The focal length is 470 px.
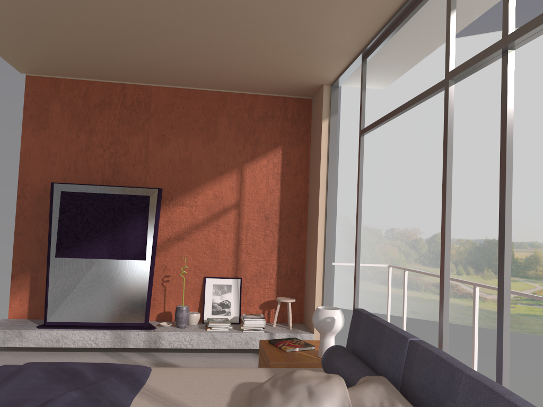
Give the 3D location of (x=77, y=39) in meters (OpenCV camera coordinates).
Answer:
(-1.84, -1.56, 4.46)

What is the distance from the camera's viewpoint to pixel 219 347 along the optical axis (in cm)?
519

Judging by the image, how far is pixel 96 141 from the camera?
5673mm

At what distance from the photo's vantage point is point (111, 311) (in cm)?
515

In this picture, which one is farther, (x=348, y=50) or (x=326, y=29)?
(x=348, y=50)

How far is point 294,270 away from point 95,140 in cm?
291

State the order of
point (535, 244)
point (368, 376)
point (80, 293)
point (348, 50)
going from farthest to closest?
point (535, 244), point (80, 293), point (348, 50), point (368, 376)

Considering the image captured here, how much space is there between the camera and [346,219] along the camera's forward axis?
23333 mm

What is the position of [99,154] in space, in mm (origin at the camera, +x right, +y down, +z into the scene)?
(-2069, -592, 5672)

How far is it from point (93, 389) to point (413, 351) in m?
1.58

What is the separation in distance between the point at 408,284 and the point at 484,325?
3521 mm

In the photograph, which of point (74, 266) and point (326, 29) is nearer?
point (326, 29)

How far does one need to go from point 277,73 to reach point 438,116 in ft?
59.0

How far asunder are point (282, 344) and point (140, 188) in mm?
2705

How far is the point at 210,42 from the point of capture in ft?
14.4

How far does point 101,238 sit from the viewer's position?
5218mm

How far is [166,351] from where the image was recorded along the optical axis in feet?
17.5

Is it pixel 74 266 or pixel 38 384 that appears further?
pixel 74 266

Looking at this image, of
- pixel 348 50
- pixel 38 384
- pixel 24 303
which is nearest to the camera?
pixel 38 384

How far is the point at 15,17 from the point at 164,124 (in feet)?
6.78

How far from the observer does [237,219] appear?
5868mm

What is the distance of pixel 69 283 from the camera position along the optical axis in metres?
5.12

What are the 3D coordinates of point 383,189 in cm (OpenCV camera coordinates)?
(533, -65, 2246)
